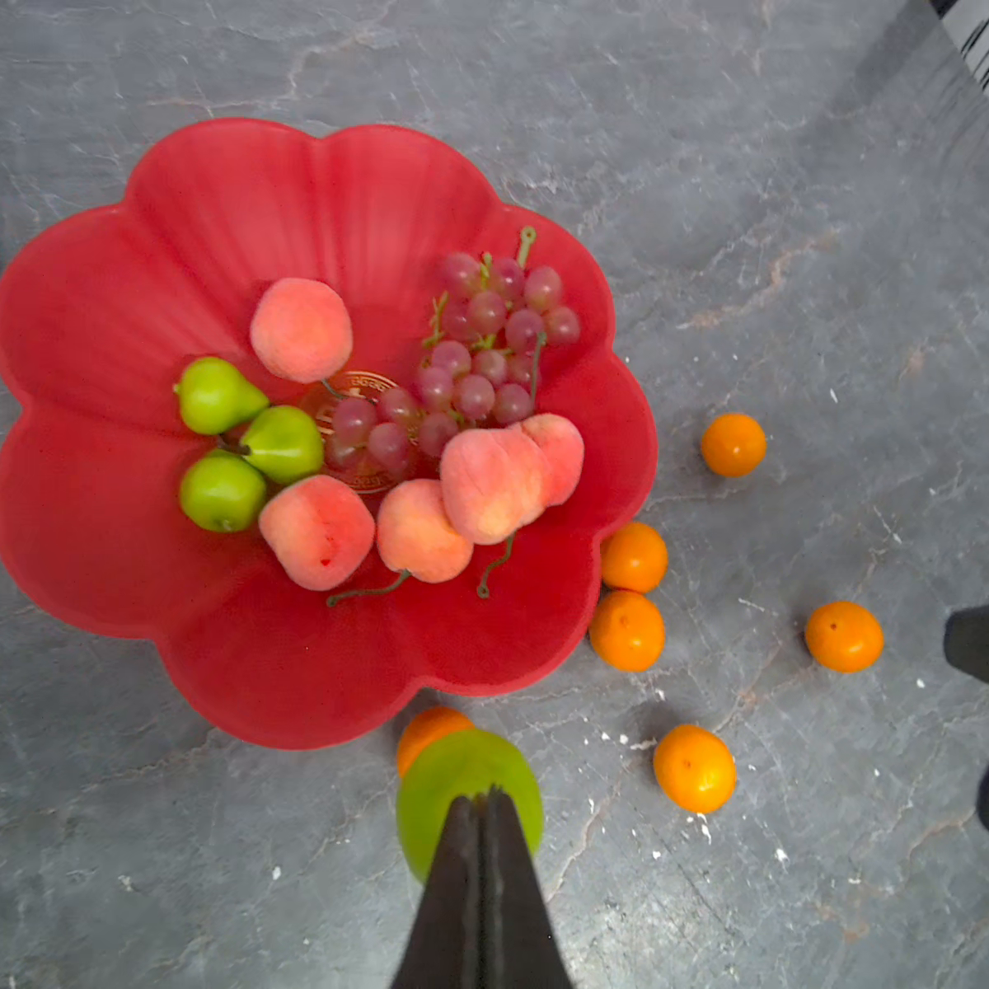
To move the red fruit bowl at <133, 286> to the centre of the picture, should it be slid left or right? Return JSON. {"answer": "right"}
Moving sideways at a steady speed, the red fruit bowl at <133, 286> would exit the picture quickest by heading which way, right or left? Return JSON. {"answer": "left"}
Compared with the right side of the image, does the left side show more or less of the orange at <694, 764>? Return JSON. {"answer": "less"}
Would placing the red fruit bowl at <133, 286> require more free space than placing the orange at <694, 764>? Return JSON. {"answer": "yes"}
